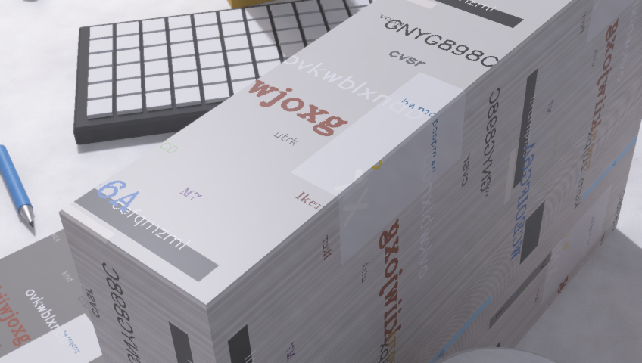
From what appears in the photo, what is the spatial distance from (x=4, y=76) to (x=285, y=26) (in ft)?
0.671

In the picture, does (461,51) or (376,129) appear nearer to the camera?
(376,129)

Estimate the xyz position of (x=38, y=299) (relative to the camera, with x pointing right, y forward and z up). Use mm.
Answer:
(-144, 467, -60)

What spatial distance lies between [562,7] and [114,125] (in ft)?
1.111

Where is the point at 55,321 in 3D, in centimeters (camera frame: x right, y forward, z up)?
(-13.2, 45.5, -6.9)

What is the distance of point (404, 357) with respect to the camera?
0.343 metres

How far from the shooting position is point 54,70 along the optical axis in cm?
66.0

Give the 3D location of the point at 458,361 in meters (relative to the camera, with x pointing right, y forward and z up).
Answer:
(0.047, 0.312, -0.061)

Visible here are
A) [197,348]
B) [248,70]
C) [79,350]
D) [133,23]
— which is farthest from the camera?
[133,23]

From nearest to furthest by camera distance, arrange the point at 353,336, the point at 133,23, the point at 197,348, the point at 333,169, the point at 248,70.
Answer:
the point at 197,348, the point at 333,169, the point at 353,336, the point at 248,70, the point at 133,23

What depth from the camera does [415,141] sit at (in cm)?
27.8

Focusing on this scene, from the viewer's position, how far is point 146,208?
0.255 m

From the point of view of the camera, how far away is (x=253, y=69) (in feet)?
2.054

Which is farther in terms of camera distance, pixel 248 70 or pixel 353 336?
pixel 248 70

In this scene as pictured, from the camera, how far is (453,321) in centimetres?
36.8

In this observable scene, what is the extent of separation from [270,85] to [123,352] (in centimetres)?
9.6

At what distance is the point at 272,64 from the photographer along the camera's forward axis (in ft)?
2.047

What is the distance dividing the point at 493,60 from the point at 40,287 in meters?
0.280

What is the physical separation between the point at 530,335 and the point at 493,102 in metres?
0.186

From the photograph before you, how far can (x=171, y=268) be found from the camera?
237 millimetres

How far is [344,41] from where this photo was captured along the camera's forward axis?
0.316 m

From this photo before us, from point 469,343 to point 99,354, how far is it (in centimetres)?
17.6
